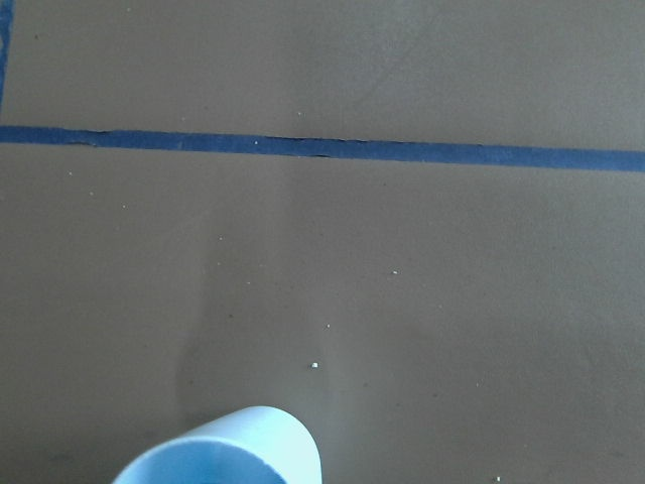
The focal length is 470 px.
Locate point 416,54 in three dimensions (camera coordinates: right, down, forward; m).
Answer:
(0.048, -0.096, 0.241)

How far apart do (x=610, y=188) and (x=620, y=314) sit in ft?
0.20

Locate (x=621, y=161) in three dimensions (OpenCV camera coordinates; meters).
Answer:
(0.145, -0.038, 0.226)

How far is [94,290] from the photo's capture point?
0.25m

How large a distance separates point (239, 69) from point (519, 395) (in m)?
0.22

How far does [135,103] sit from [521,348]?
0.24m

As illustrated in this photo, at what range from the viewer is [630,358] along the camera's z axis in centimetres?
21.8

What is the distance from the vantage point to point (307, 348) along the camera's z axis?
23.3 cm

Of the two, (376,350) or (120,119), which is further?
(120,119)

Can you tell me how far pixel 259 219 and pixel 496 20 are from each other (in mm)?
159

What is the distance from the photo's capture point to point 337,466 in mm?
227

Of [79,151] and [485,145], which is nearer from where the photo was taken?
[485,145]

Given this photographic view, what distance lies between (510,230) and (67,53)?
0.26 metres

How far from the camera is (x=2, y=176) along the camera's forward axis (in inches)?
10.17

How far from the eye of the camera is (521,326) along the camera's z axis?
0.735 feet

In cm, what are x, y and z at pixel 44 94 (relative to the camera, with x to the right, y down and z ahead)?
(-15.6, -8.2, 26.0)

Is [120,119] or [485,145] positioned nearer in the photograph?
[485,145]

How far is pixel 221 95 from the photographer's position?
0.25 meters

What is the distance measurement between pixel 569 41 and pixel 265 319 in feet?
0.68

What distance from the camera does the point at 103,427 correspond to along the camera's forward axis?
9.45 inches

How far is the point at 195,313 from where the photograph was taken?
241 mm
